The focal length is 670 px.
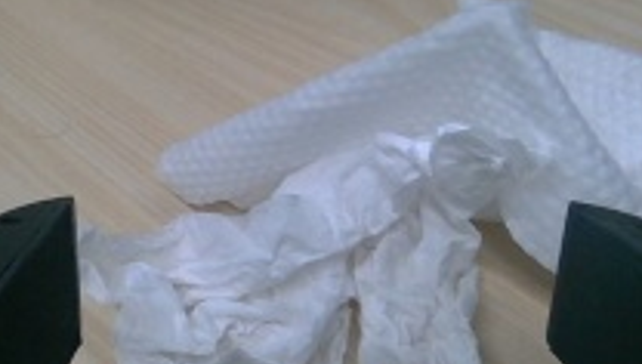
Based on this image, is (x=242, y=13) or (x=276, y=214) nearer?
(x=276, y=214)

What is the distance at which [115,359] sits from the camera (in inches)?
6.28

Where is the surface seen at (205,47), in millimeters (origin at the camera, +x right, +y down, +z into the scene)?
(-39, -45, 223)

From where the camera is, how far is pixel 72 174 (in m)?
0.19

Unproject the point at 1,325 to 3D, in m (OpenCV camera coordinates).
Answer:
(-0.034, 0.015, 0.068)

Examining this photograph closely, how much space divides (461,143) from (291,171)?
4.6 centimetres

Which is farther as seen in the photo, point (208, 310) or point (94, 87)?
point (94, 87)

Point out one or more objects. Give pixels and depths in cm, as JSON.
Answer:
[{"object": "crumpled tissue", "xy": [322, 266], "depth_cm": 15.7}]

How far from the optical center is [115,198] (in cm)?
18.8

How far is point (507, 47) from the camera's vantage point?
14.0 cm

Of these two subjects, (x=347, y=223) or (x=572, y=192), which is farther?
(x=347, y=223)

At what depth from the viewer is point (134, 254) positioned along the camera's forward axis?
0.536 feet

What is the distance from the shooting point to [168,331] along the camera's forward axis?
15.3 centimetres

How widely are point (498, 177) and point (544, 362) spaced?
0.155 feet

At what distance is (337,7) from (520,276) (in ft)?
0.37

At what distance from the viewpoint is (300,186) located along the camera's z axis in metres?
0.17

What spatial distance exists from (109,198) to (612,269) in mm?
139

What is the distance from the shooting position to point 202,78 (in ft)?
0.71
